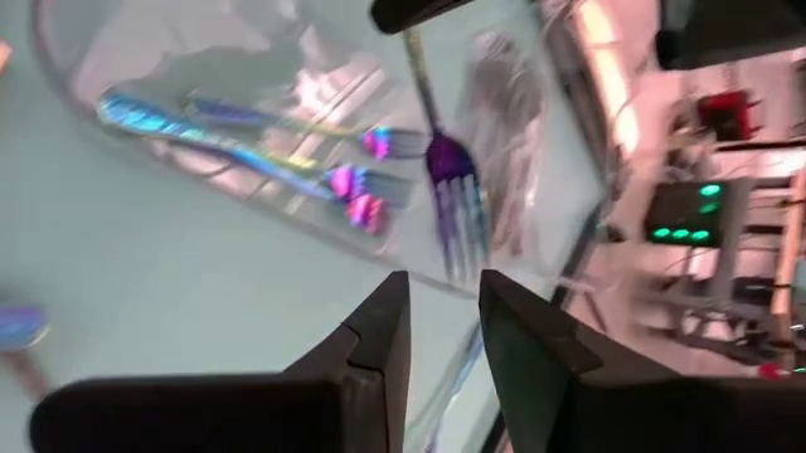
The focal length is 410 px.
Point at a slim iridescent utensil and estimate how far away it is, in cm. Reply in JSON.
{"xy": [336, 186], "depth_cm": 31.0}
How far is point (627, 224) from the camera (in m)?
3.024
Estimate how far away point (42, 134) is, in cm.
19.8
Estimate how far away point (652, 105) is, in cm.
325.8
